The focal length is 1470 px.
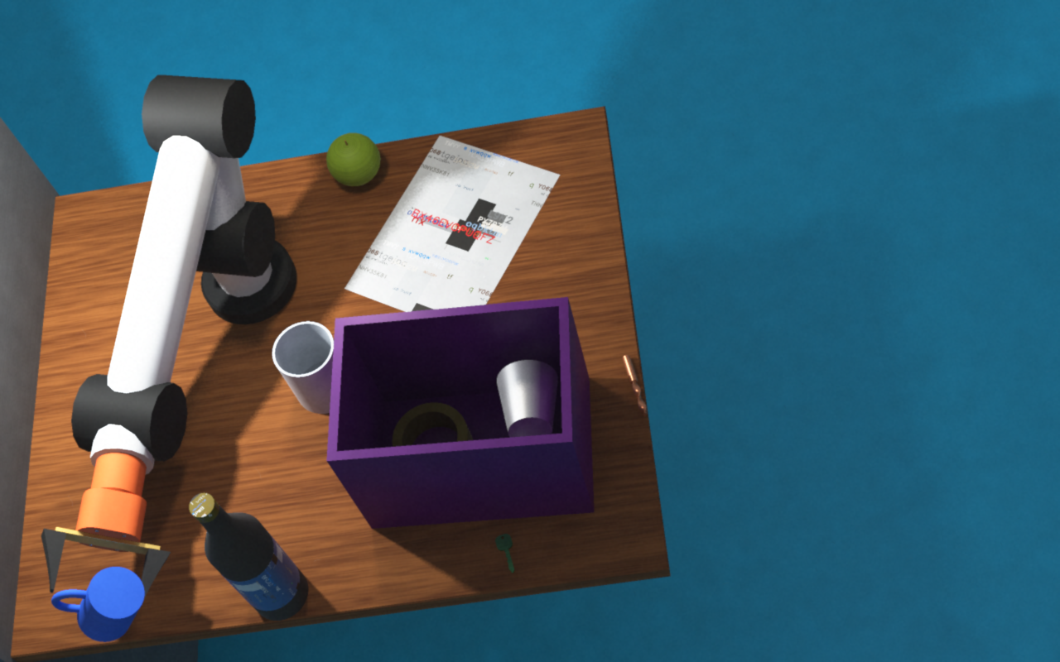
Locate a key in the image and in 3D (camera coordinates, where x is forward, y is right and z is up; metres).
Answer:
[505, 546], at (1.928, -0.032, -0.282)

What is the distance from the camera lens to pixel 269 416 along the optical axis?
2083 mm

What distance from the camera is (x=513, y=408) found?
1.88m

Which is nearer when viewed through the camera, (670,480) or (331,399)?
(331,399)

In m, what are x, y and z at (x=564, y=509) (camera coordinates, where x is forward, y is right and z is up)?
(1.924, 0.045, -0.233)

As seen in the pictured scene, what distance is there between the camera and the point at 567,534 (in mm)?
1926

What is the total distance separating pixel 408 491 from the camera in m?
1.87

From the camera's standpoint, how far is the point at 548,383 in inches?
74.87

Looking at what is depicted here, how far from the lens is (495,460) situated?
1.79 meters

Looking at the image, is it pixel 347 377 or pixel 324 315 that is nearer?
pixel 347 377

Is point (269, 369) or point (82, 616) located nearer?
point (82, 616)

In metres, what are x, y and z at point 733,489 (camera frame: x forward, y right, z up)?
(2.666, 0.368, -0.287)

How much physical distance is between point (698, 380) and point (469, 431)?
866 millimetres

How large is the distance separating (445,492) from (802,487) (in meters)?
0.98

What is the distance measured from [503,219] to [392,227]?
16.9cm

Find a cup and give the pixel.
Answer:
(527, 397)

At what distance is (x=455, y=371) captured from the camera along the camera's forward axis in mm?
1987

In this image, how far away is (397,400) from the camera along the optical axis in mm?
2060

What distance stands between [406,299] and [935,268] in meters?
1.18
